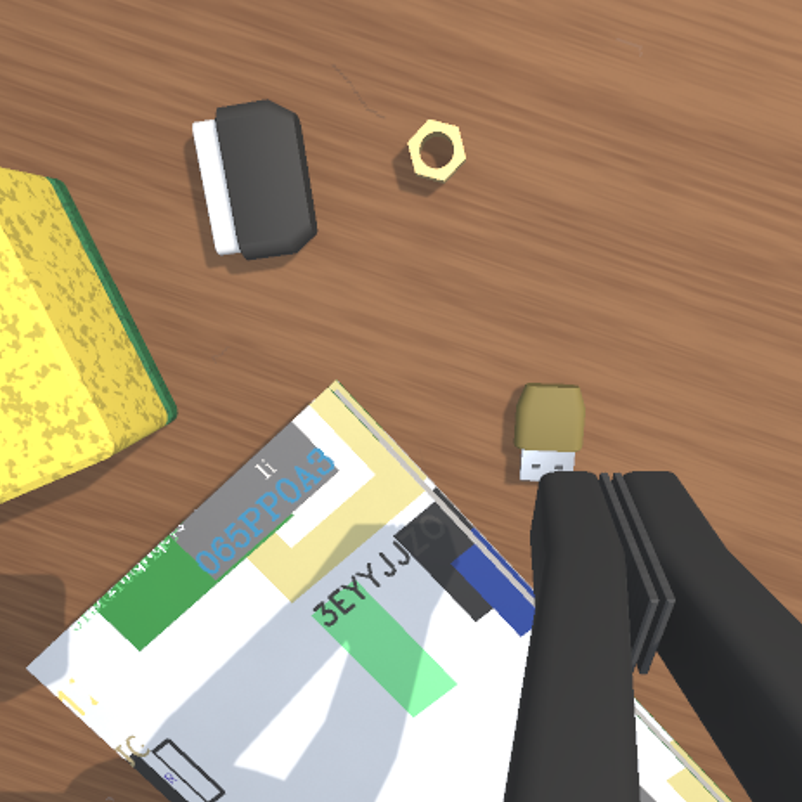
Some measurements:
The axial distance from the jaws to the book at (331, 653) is 31 millimetres.
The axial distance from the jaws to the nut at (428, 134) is 88 millimetres.
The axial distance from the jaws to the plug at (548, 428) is 56 millimetres.
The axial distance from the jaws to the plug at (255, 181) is 84 millimetres.
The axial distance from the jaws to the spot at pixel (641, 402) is 63 millimetres.
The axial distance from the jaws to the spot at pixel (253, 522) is 48 millimetres.
